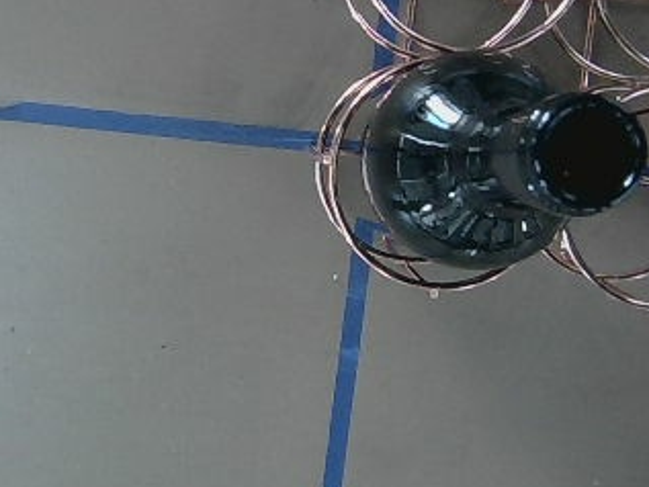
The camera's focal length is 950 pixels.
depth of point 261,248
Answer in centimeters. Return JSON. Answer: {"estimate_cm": 46.8}
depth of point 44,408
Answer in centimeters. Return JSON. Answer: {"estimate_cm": 47.3}
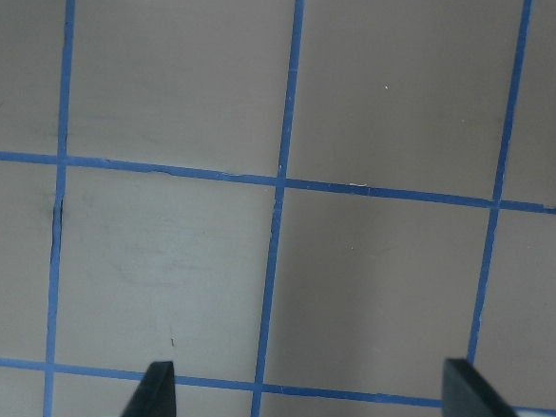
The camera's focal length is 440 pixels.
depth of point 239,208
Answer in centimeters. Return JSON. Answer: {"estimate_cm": 48.8}
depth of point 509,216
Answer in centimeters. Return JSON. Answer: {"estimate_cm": 49.5}
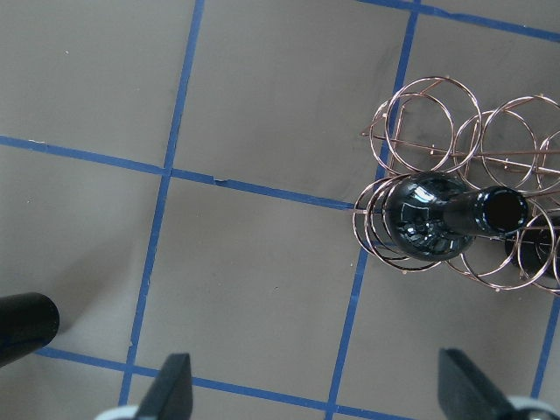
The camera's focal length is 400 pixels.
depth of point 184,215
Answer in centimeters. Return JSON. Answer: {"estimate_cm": 47.3}
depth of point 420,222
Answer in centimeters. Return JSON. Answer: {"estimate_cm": 29.7}
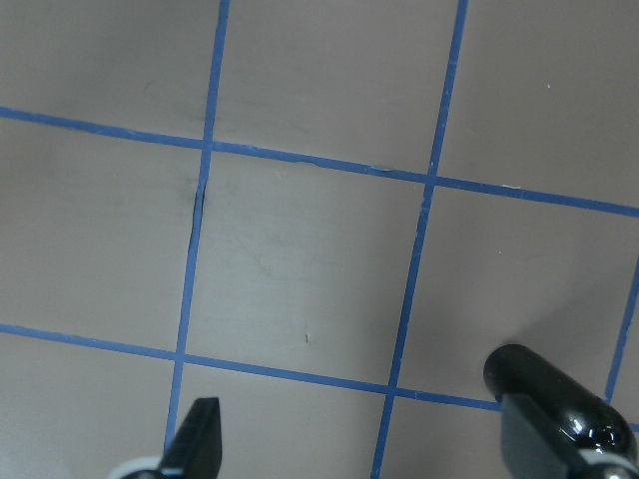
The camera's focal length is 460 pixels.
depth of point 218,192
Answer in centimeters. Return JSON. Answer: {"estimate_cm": 49.8}
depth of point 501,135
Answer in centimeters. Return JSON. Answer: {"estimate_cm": 48.5}
